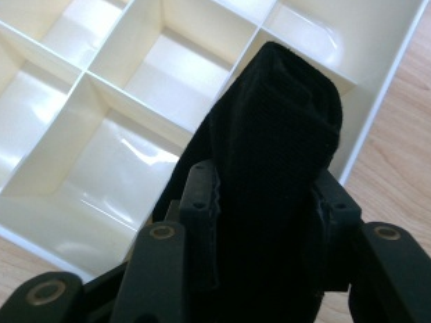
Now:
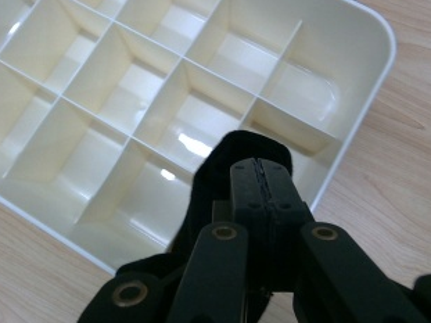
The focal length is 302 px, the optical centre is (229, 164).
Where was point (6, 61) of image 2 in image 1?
out of view
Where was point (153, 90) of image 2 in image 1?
[111, 22]
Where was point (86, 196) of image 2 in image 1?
[14, 161]
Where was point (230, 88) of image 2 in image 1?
[223, 17]
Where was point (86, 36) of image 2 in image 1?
out of view
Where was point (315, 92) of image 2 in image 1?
[314, 41]
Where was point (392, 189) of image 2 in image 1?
[399, 155]
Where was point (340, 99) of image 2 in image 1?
[343, 50]
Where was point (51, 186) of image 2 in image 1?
out of view
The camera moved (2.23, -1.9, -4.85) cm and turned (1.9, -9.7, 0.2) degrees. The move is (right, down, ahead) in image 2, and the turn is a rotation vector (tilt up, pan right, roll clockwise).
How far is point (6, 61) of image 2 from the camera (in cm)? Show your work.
Same point in image 1: out of view, so can't triangulate
Depth by eye ≈ 21.5 cm
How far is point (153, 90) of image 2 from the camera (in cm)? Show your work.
Same point in image 1: (111, 22)
Lens distortion: small
Without the rotation = (111, 22) rotated by (-1.9, 9.7, -0.2) degrees = (168, 41)
Disparity in y = 41 - 90 = -49 px
Pixels from centre = 41 - 164 = -123 px
Depth = (focal length × move down - pixels from centre × move ahead) / disparity = (302 × (-1.9) - (-123) × (-4.85)) / (-49) = (-573.8 - 596.55) / (-49) = -1170.35 / (-49) = 23.9 cm
